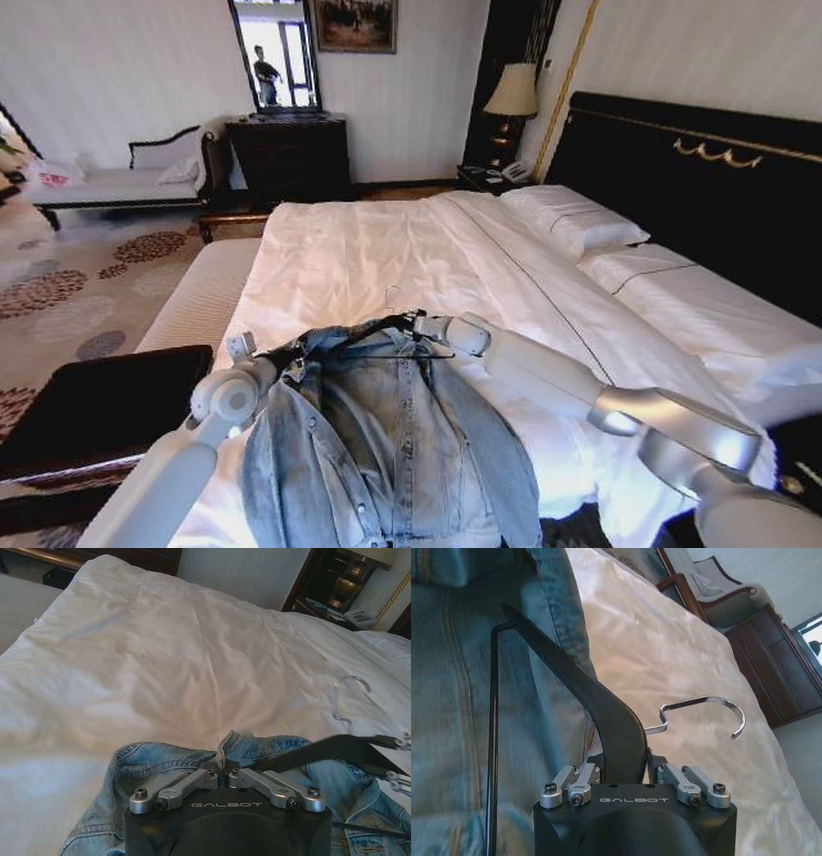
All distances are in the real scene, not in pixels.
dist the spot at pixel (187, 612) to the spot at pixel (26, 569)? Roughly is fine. 2103 mm
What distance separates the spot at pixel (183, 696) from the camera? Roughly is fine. 575 mm
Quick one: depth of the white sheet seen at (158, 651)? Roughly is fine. 693 mm
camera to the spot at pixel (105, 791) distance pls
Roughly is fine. 288 mm
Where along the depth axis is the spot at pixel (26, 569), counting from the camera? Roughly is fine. 2234 mm
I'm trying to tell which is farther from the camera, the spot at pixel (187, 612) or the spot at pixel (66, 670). The spot at pixel (187, 612)
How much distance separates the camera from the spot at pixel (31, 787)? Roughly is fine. 312 mm
